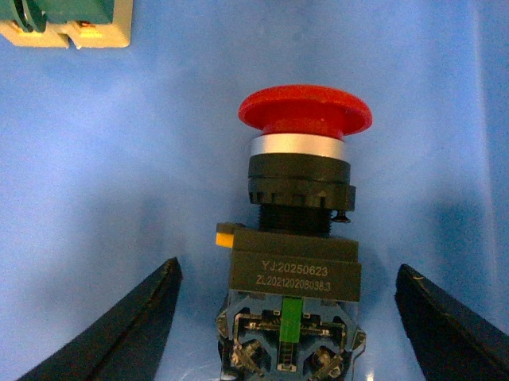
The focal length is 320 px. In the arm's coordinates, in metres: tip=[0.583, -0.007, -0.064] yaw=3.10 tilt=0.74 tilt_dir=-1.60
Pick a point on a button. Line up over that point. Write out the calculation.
Button: pixel (298, 238)
Where the gripper would land: (282, 262)
Offset right in the image ≈ 0.002 m
Offset up in the image ≈ 0.005 m
Image right, in the arm's axes = (cos(yaw), sin(yaw)) = (cos(3.10), sin(3.10)) = (-0.999, 0.042)
Image up, in the arm's axes = (-sin(yaw), cos(yaw)) = (-0.042, -0.999)
Move = offset right × image right + offset up × image up = 0.002 × (-0.999, 0.042) + 0.005 × (-0.042, -0.999) = (-0.002, -0.005) m
Goal = tip + move = (0.583, -0.007) + (-0.002, -0.005) = (0.581, -0.012) m
Length of the move = √((-0.002)² + (-0.005)²) = 0.005 m
Lined up before moving (within 0.02 m)? 0.005 < 0.02, so yes
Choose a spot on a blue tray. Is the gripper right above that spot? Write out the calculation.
Blue tray: pixel (119, 159)
Where the gripper would land: (282, 262)
Offset right in the image ≈ -0.057 m
Offset up in the image ≈ 0.035 m
Image right, in the arm's axes = (cos(yaw), sin(yaw)) = (cos(3.10), sin(3.10)) = (-0.999, 0.042)
Image up, in the arm's axes = (-sin(yaw), cos(yaw)) = (-0.042, -0.999)
Move = offset right × image right + offset up × image up = -0.057 × (-0.999, 0.042) + 0.035 × (-0.042, -0.999) = (0.055, -0.037) m
Goal = tip + move = (0.583, -0.007) + (0.055, -0.037) = (0.638, -0.044) m
Length of the move = √(0.055² + (-0.037)²) = 0.066 m
Lined up (within 0.02 m)? 0.066 ≥ 0.02, so no
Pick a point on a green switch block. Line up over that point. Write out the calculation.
Green switch block: pixel (67, 17)
Where the gripper would land: (282, 262)
Offset right in the image ≈ -0.069 m
Offset up in the image ≈ 0.074 m
Image right, in the arm's axes = (cos(yaw), sin(yaw)) = (cos(3.10), sin(3.10)) = (-0.999, 0.042)
Image up, in the arm's axes = (-sin(yaw), cos(yaw)) = (-0.042, -0.999)
Move = offset right × image right + offset up × image up = -0.069 × (-0.999, 0.042) + 0.074 × (-0.042, -0.999) = (0.066, -0.077) m
Goal = tip + move = (0.583, -0.007) + (0.066, -0.077) = (0.649, -0.084) m
Length of the move = √(0.066² + (-0.077)²) = 0.101 m
Lined up before moving (within 0.02 m)? 0.101 ≥ 0.02, so no
